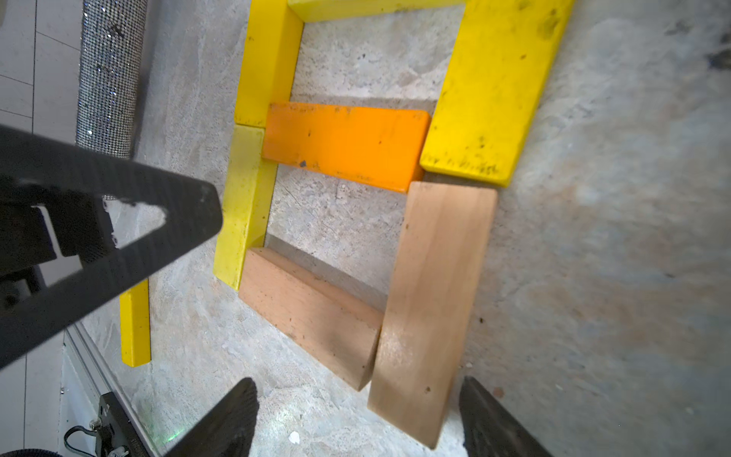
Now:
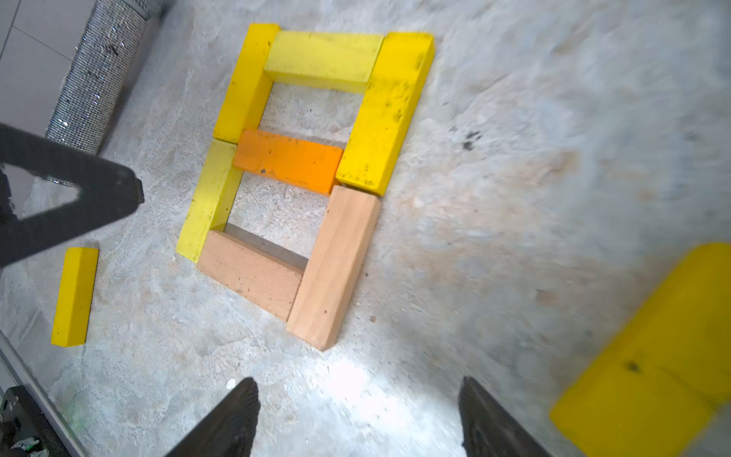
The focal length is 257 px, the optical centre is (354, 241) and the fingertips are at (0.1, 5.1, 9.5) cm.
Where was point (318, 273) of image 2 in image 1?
[406, 327]
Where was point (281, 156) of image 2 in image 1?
[326, 138]
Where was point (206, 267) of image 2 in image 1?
[249, 297]
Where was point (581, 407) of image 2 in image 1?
out of view
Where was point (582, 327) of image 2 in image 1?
out of view
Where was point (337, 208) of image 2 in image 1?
[423, 220]
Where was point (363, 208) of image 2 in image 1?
[473, 215]
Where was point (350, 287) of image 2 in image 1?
[458, 347]
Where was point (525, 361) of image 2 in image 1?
out of view
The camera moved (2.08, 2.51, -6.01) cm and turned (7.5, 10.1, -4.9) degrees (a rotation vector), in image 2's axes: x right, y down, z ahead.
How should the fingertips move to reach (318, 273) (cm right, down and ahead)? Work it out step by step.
Match in image 1: (406, 327)
Lens distortion: small
With the camera's turn undone = (406, 327) rotated by (-7.5, -10.1, 4.9) degrees = (352, 367)
Disparity in y = 367 - 273 = 94 px
Pixels from centre = 367 - 241 = 126 px
Depth = (focal length · move down - pixels from centre · move ahead) / disparity = (257 · 2.51 - 126 · (-6.01)) / 94 = (645.07 - (-757.26)) / 94 = 1402.33 / 94 = 14.9 cm
Right of the camera ≈ -2.1 cm
Down from the camera ≈ 1.7 cm
Offset = (right, down, depth) - fingertips = (-2.1, 1.7, 14.9) - (0.1, 5.1, 9.5) = (-2.2, -3.4, 5.4) cm
Between the fingers? no
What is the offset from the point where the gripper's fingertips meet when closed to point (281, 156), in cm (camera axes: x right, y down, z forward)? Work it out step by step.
Match in image 1: (326, 138)
Lens distortion: small, but non-square pixels can throw off triangulation
Depth by eye ≈ 17.9 cm
Right of the camera ≈ -5.1 cm
Down from the camera ≈ -5.5 cm
Offset = (right, down, depth) - fingertips = (-5.1, -5.5, 17.9) - (0.1, 5.1, 9.5) = (-5.2, -10.6, 8.4) cm
Between the fingers? no
